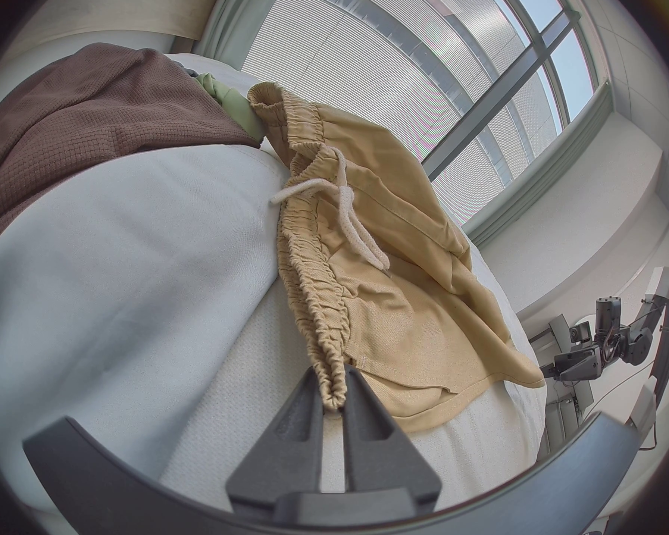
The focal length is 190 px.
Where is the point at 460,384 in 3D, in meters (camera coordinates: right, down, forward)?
(0.122, 0.113, 0.149)

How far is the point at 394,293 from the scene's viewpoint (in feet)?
0.43

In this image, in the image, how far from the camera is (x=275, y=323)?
0.10 m

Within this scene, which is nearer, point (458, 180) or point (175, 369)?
point (175, 369)

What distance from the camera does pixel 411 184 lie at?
5.84 inches

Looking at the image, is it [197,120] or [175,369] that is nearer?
[175,369]

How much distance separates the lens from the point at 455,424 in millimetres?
121

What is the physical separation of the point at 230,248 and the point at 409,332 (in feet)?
0.42

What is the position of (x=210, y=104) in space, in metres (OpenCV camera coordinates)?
(-0.110, -0.147, 0.121)

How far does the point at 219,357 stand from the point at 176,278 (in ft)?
0.12

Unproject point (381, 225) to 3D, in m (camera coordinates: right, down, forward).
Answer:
(0.040, -0.035, 0.158)

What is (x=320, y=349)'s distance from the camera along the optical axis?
0.08 m

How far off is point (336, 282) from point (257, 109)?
18.5cm

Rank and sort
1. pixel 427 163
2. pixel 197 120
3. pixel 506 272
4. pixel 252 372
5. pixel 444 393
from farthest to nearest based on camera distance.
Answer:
pixel 506 272
pixel 427 163
pixel 444 393
pixel 197 120
pixel 252 372

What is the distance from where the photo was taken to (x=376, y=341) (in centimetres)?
10.5

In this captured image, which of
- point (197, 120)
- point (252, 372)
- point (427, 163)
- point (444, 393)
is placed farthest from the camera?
point (427, 163)

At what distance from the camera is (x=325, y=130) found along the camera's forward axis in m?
0.13

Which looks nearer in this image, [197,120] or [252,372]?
[252,372]

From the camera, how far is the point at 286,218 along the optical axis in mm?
115

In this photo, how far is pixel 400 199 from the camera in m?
0.15

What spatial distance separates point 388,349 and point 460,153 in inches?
63.65

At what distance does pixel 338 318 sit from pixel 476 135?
1.61m

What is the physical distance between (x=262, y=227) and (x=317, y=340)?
0.07 meters
